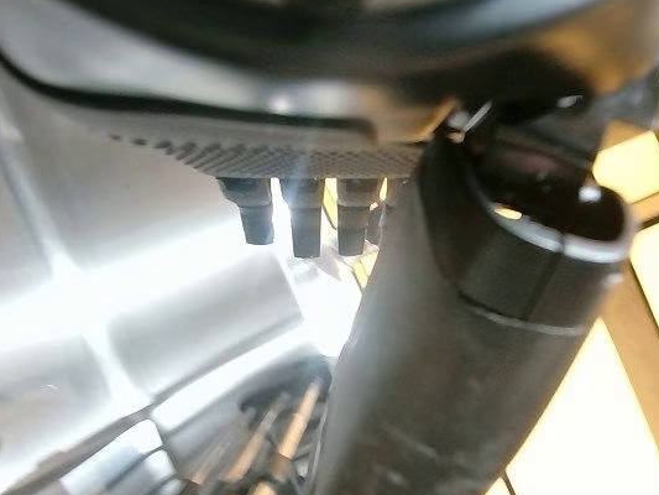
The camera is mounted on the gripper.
is the surface at (318, 173) more distant from the lens than the surface at (531, 313)
a. Yes
b. No
a.
Find the depth of the surface at (198, 15).
a. 9 centimetres
b. 5 centimetres
b.
the depth at the surface at (48, 99)?
a. 6 centimetres
b. 4 centimetres
a.
